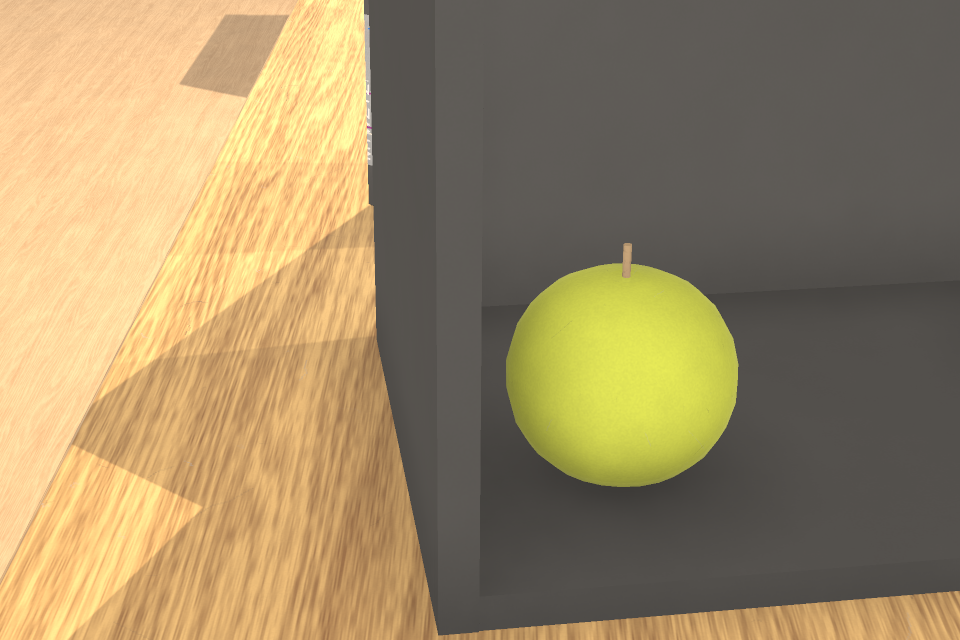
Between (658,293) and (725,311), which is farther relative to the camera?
(725,311)

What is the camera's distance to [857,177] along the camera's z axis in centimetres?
60.4

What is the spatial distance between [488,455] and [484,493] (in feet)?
0.08

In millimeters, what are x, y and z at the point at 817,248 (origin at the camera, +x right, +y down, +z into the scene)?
(132, -28, 615)

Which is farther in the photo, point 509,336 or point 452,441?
point 509,336

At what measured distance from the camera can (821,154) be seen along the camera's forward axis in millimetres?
598

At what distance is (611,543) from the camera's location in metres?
0.45

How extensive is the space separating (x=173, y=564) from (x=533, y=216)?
0.20 meters

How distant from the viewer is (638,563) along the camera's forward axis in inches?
17.45

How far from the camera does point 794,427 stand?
51.7 centimetres

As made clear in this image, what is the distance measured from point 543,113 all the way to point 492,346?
3.44 inches

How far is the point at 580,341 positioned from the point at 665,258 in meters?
0.17

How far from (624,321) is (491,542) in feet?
0.24

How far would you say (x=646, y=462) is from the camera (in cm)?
45.4

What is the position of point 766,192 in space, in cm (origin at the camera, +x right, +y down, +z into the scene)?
(11.0, -4.9, 60.1)

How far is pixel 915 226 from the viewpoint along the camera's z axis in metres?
0.62

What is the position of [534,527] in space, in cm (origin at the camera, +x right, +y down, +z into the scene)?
(1.6, 6.1, 46.0)

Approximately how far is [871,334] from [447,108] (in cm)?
26.9

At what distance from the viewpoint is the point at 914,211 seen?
2.015 feet

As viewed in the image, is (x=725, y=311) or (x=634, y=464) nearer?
(x=634, y=464)

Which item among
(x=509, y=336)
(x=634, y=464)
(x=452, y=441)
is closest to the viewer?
(x=452, y=441)

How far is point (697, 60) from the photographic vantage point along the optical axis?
575 millimetres

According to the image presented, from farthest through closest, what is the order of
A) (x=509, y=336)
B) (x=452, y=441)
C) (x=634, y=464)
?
(x=509, y=336) → (x=634, y=464) → (x=452, y=441)
